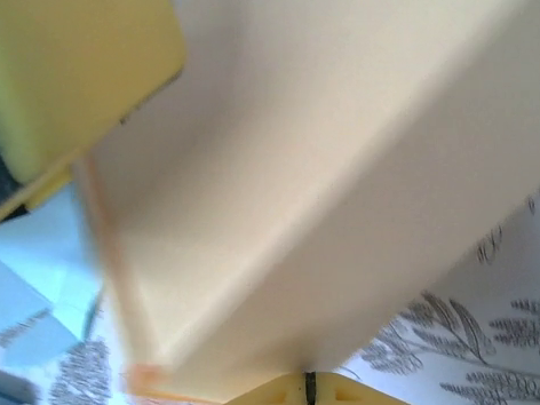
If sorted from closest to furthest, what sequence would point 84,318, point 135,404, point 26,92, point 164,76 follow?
point 26,92
point 164,76
point 135,404
point 84,318

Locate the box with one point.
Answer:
[391,147]

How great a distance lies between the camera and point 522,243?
4.40 inches

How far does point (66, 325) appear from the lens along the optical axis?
0.246m

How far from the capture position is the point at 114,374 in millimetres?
210

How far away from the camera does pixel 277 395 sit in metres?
0.079

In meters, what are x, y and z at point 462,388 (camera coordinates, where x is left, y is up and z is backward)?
(-0.052, -0.050, -0.113)

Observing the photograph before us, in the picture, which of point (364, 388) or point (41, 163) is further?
point (364, 388)

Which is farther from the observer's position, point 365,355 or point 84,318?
point 84,318

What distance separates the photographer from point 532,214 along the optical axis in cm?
11.2

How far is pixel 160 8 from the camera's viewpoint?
75 millimetres

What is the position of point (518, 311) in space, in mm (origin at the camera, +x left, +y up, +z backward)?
(-64, -28, -109)

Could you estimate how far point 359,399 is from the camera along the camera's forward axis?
2.95 inches

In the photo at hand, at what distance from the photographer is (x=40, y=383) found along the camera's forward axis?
0.822 ft

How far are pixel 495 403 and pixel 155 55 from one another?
0.112 m

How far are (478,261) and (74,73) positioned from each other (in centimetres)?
10.6

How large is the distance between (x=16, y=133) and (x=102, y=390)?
0.194 metres
